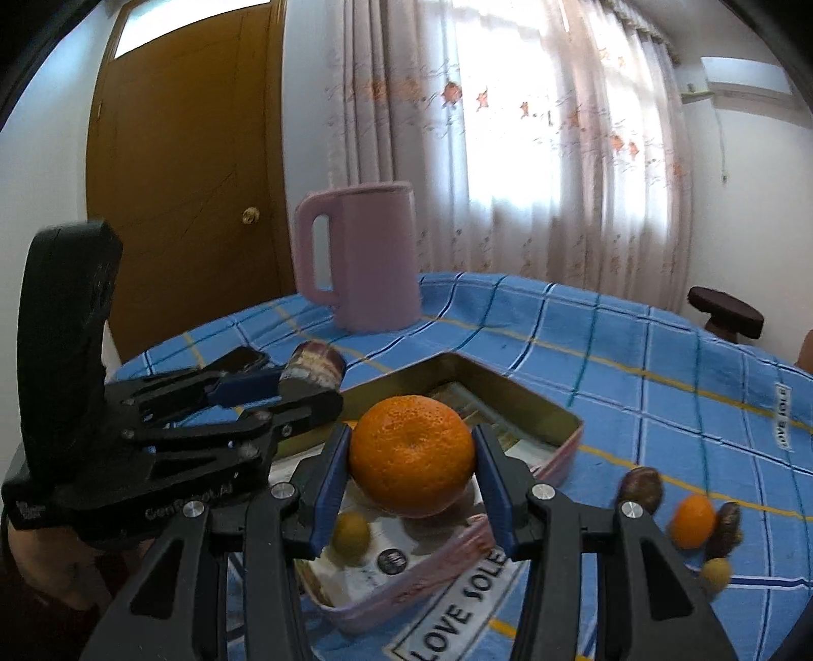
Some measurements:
Query: If the small yellow-green round fruit at x=351, y=533 were put where the orange at x=410, y=446 is and the orange at x=410, y=446 where the small yellow-green round fruit at x=351, y=533 is, would the orange at x=410, y=446 be moving away from the camera?
Result: yes
Query: Would the camera flash's light be weaker by the time it reached the orange at x=410, y=446 than at the pink jug?
Result: no
Query: If this scene were split into depth-ordered layers for compositing, would the layer for the pink jug sit below the layer for the small yellow-green round fruit at x=351, y=533?
Result: yes
Query: Suppose the gripper picks items starting from the bottom of the frame and working up. Which of the pink jug or the orange at x=410, y=446 does it pick first?
Result: the orange
Query: If each object's y is its pixel distance from the top edge of the image, which is farther from zero, the pink jug or the orange at x=410, y=446?
Result: the orange
